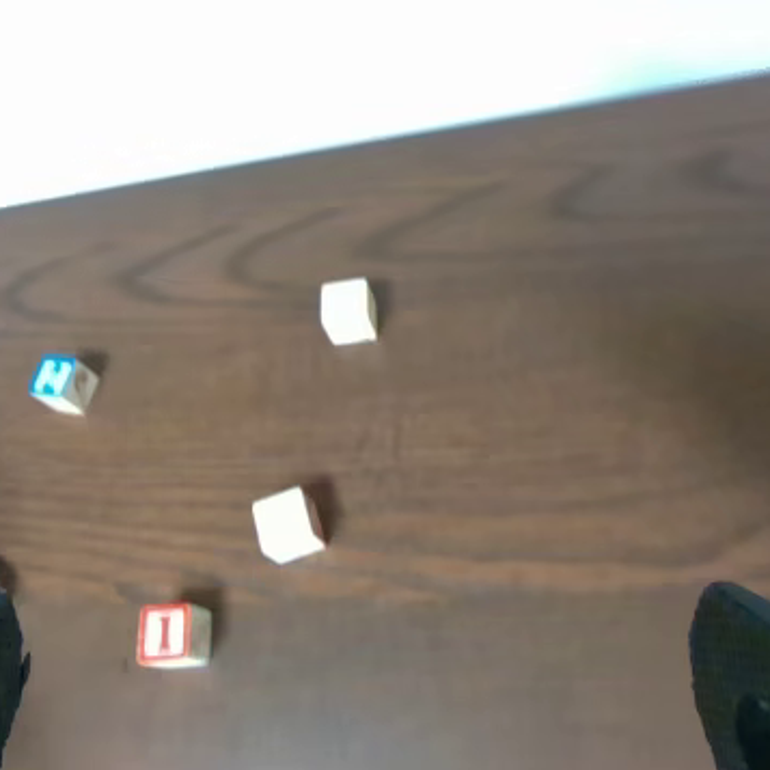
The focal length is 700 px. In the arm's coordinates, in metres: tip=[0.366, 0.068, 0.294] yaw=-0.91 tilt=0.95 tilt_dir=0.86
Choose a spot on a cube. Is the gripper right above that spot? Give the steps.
Cube: at (287, 514)
Spot straight below the gripper: (509, 729)
Offset right in the image ≈ -0.111 m
Offset up in the image ≈ 0.110 m
Image right, in the arm's axes = (cos(yaw), sin(yaw)) = (cos(-0.91), sin(-0.91)) = (0.614, -0.790)
Image up, in the arm's axes = (-sin(yaw), cos(yaw)) = (0.790, 0.614)
Move = offset right * image right + offset up * image up = -0.111 * (0.614, -0.790) + 0.110 * (0.790, 0.614) = (0.019, 0.155) m
Goal = tip + move = (0.366, 0.068) + (0.019, 0.155) = (0.385, 0.223) m
Distance to move = sqrt(0.019^2 + 0.155^2) = 0.156 m
Lined up (within 0.02 m)? 0.156 >= 0.02, so no
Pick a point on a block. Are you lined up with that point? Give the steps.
Block: at (175, 624)
Spot straight below the gripper: (509, 729)
Offset right in the image ≈ -0.174 m
Offset up in the image ≈ 0.052 m
Image right, in the arm's axes = (cos(yaw), sin(yaw)) = (cos(-0.91), sin(-0.91)) = (0.614, -0.790)
Image up, in the arm's axes = (-sin(yaw), cos(yaw)) = (0.790, 0.614)
Move = offset right * image right + offset up * image up = -0.174 * (0.614, -0.790) + 0.052 * (0.790, 0.614) = (-0.066, 0.169) m
Goal = tip + move = (0.366, 0.068) + (-0.066, 0.169) = (0.300, 0.237) m
Distance to move = sqrt((-0.066)^2 + 0.169^2) = 0.181 m
Lined up (within 0.02 m)? 0.181 >= 0.02, so no
